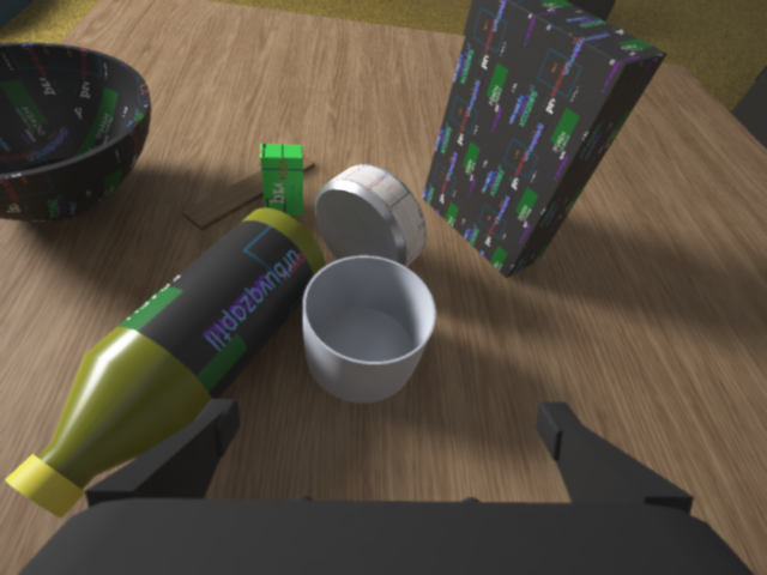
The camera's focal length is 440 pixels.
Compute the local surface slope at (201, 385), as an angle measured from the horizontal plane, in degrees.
65

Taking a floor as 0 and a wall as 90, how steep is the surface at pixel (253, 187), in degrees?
0

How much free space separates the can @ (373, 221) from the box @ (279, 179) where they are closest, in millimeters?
30

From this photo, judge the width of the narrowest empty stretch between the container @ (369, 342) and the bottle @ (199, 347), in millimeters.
7

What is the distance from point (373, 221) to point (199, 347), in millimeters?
137

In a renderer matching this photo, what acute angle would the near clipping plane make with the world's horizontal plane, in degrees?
39

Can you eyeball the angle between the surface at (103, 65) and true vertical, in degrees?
10

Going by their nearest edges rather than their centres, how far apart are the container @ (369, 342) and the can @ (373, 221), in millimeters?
12

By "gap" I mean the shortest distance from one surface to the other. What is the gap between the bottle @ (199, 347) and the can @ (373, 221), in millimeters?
32

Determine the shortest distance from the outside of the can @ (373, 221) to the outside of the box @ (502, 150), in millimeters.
69

